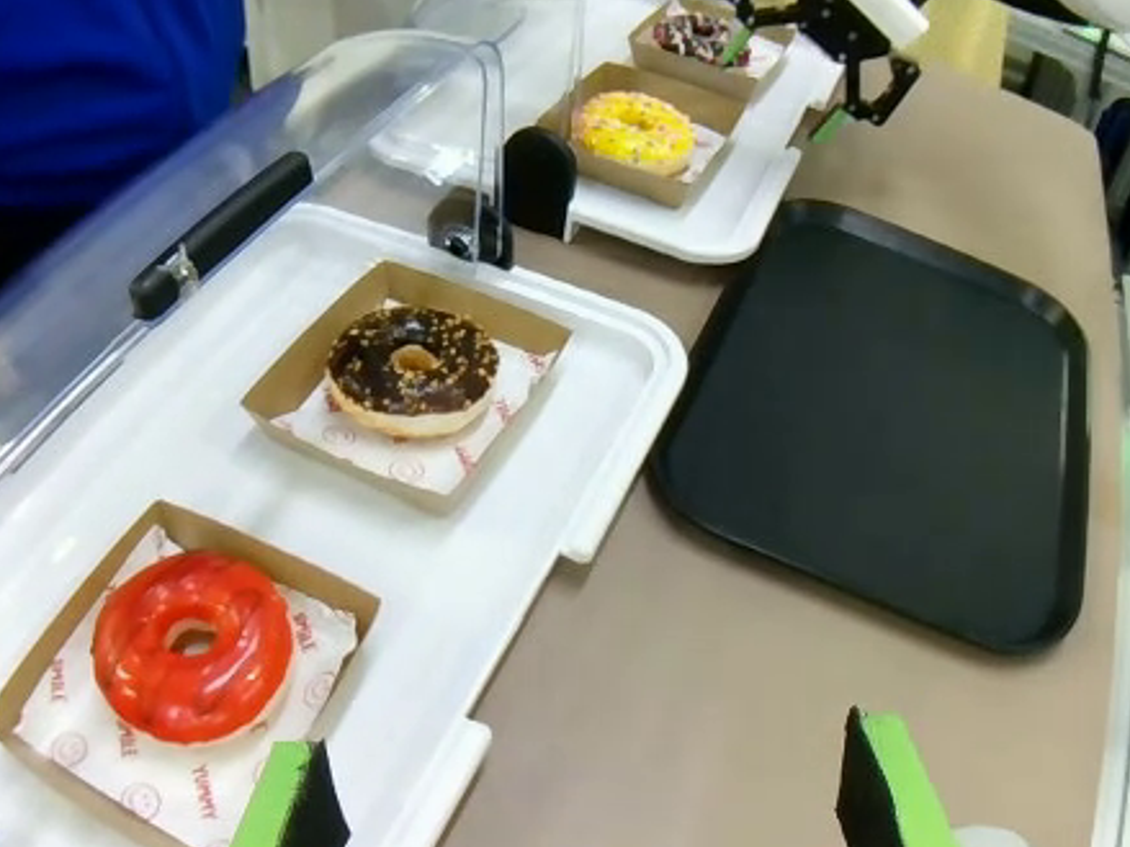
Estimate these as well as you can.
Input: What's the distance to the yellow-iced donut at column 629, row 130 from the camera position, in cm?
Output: Roughly 67.9cm.
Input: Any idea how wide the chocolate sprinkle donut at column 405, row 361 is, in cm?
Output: Roughly 9.5cm.
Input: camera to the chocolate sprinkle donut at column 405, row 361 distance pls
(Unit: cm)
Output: Roughly 51.8cm.
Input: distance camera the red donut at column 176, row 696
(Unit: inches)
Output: Roughly 14.5in.
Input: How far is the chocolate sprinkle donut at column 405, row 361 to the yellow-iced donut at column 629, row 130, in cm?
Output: Roughly 29.6cm.
